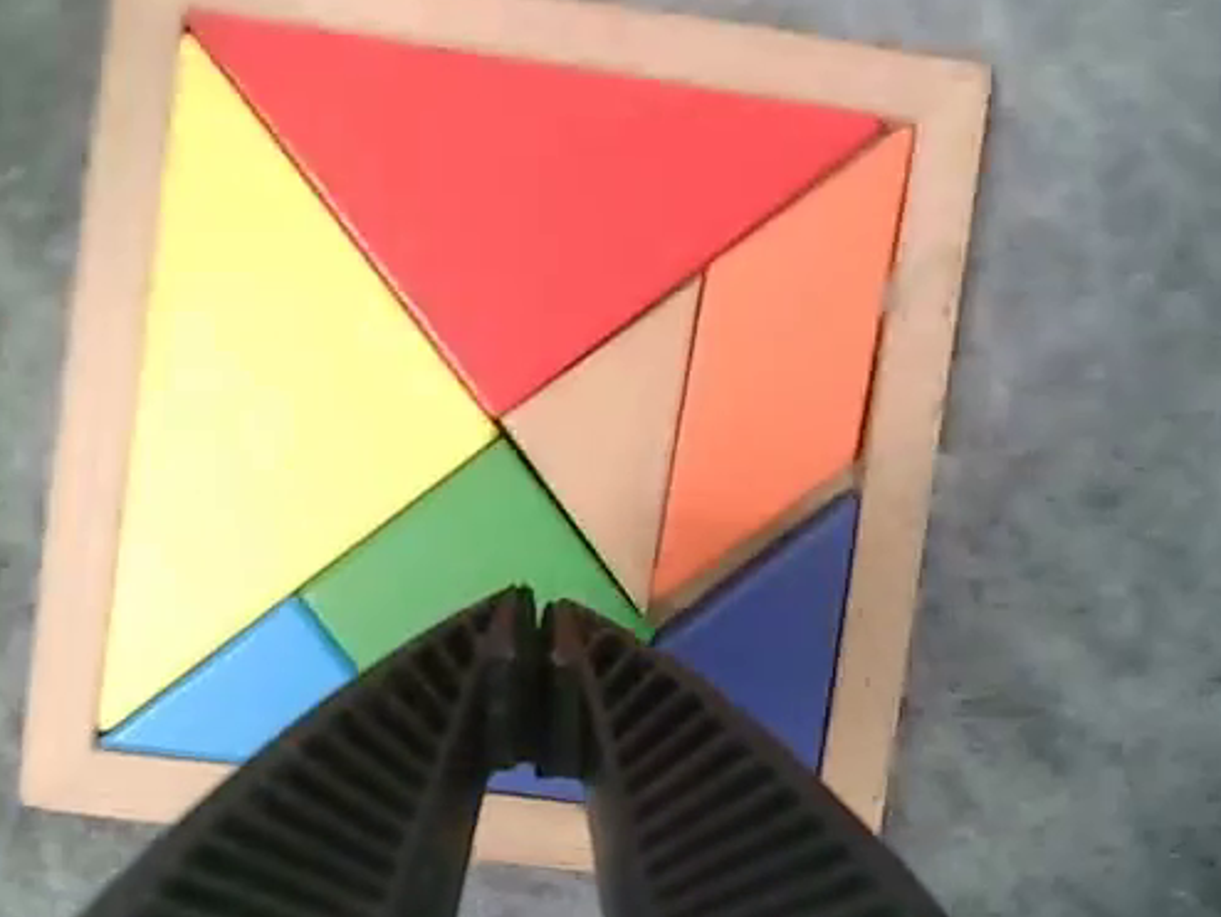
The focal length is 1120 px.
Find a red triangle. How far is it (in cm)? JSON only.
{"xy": [547, 203], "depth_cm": 15.7}
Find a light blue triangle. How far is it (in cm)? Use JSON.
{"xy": [238, 685], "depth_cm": 15.8}
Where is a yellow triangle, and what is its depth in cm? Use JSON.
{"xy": [278, 423], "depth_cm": 15.8}
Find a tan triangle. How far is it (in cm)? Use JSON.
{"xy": [609, 451], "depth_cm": 15.8}
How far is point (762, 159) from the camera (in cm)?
15.8
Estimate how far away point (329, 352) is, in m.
0.158
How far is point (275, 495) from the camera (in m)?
0.158
